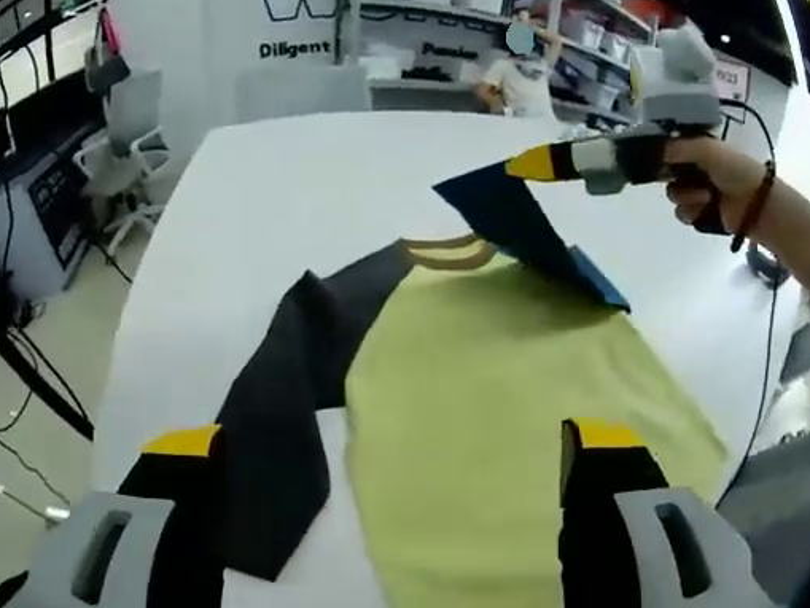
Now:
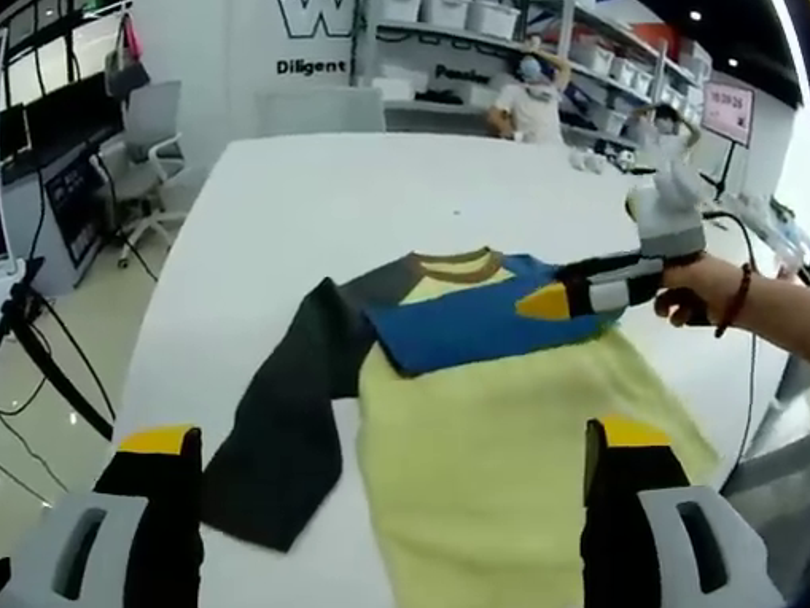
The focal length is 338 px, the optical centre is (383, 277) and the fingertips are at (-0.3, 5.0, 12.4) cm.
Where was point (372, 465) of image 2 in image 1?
[362, 481]
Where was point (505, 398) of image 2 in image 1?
[500, 397]
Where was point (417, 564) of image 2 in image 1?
[411, 587]
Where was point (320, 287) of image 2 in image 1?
[301, 281]
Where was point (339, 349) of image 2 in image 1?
[324, 351]
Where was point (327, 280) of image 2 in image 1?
[308, 274]
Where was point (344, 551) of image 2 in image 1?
[336, 577]
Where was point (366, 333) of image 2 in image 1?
[353, 331]
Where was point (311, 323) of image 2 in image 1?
[292, 323]
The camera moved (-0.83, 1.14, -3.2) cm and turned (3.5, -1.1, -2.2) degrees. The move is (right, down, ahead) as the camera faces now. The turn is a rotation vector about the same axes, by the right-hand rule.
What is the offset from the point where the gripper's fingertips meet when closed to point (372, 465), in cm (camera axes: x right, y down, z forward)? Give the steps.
Same point in image 1: (362, 481)
Lens distortion: too large to triangulate
Estimated depth ≈ 23.4 cm
Right of the camera ≈ -0.9 cm
Down from the camera ≈ 14.7 cm
From the fingertips = (right, down, depth) - fingertips = (-0.9, 14.7, 23.4) - (-0.3, 5.0, 12.4) = (-0.6, 9.7, 11.0) cm
If I closed now, would that point be between the fingertips? no
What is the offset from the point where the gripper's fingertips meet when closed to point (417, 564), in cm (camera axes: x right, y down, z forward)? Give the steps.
Same point in image 1: (411, 587)
Lens distortion: too large to triangulate
Estimated depth ≈ 17.1 cm
Right of the camera ≈ 2.4 cm
Down from the camera ≈ 20.0 cm
From the fingertips = (right, down, depth) - fingertips = (2.4, 20.0, 17.1) - (-0.3, 5.0, 12.4) = (2.7, 15.0, 4.7) cm
If I closed now, would that point be between the fingertips? no
